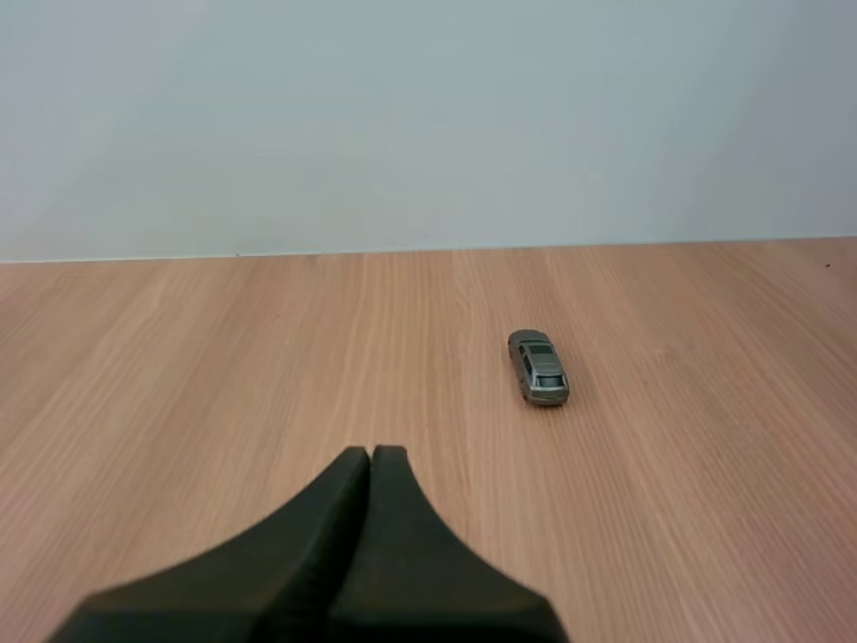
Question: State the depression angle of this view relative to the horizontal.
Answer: 35°

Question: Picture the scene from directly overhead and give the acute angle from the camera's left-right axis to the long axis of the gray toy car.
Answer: 83°

